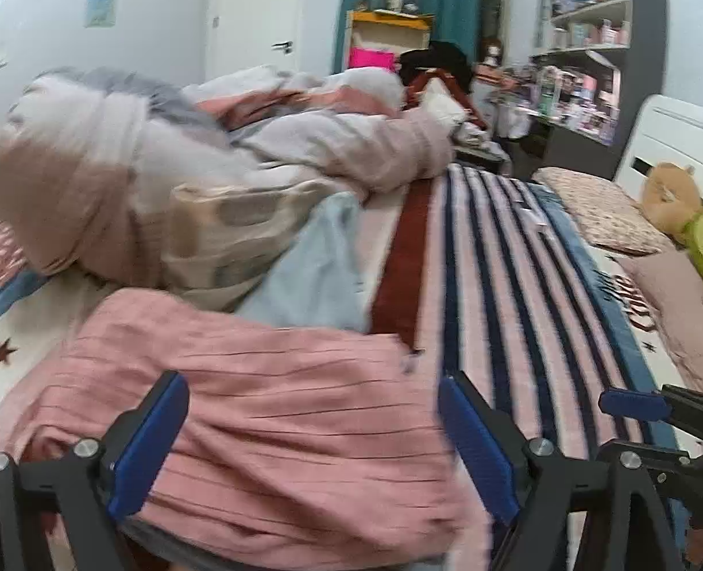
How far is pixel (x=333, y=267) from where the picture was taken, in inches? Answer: About 16.3 inches.
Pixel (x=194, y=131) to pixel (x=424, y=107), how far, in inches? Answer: About 69.0 inches.
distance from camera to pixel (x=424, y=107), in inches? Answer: About 71.6 inches.
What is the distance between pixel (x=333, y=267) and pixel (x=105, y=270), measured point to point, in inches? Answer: About 12.1 inches.
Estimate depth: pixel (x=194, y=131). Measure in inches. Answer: About 16.1 inches.
